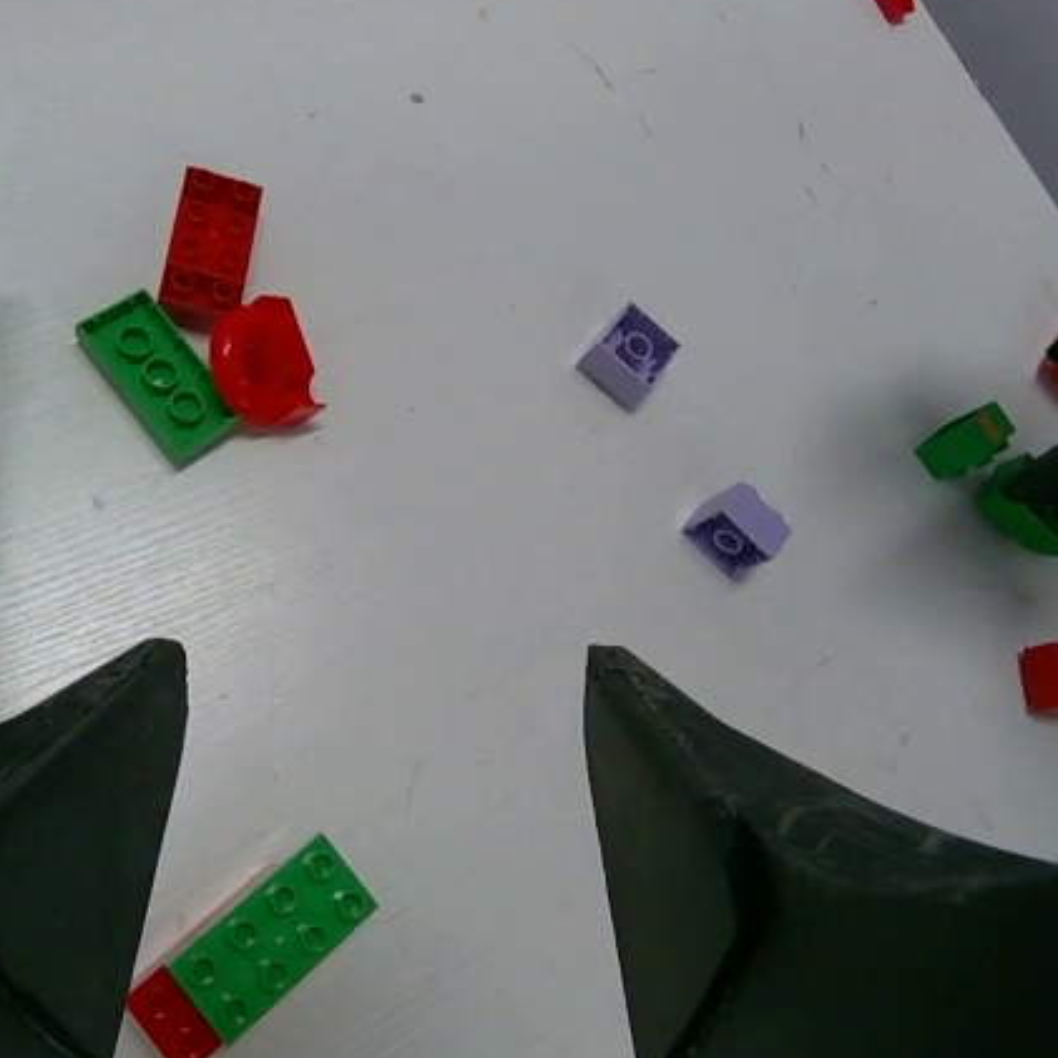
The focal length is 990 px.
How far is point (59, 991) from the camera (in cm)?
9.8
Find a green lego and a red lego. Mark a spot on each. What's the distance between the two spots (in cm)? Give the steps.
Green lego: at (136, 345), depth ≈ 38.0 cm
Red lego: at (265, 368), depth ≈ 38.0 cm
Offset across the image ≈ 5.0 cm
Depth offset = 38.0 - 38.0 = 0.0 cm
Distance = √(offset across the image² + depth offset²) = √(5.0² + 0.0²) = 5.0 cm
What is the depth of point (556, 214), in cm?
47.6
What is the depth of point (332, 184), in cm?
43.9
